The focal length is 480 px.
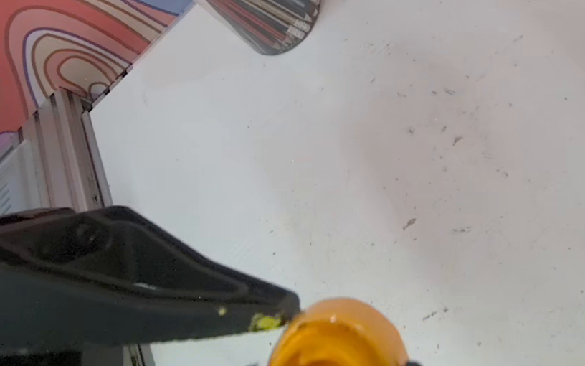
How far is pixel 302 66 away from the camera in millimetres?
417

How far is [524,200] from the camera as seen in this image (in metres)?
0.296

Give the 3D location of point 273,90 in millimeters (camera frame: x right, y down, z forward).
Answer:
(-16, -78, 428)

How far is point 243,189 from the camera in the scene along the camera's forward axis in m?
0.419

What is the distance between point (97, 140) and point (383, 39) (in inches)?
13.18

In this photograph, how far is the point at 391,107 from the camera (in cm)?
36.1

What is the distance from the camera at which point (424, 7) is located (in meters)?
0.365

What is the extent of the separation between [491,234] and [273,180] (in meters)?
0.178

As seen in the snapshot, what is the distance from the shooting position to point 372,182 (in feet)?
1.168

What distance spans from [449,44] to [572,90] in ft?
0.307

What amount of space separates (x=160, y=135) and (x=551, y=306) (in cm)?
37.0

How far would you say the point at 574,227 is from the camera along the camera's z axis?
27.7cm

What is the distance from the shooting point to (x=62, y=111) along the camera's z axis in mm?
589

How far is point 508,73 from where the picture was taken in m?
0.318

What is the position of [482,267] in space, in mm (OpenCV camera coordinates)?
(121, 48, 302)

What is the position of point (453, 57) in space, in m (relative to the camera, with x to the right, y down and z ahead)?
(0.121, -0.088, 0.342)

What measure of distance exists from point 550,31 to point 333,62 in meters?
0.170

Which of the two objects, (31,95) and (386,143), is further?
(31,95)

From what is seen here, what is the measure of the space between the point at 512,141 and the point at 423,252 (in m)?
0.091

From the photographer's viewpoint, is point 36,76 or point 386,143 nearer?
point 386,143
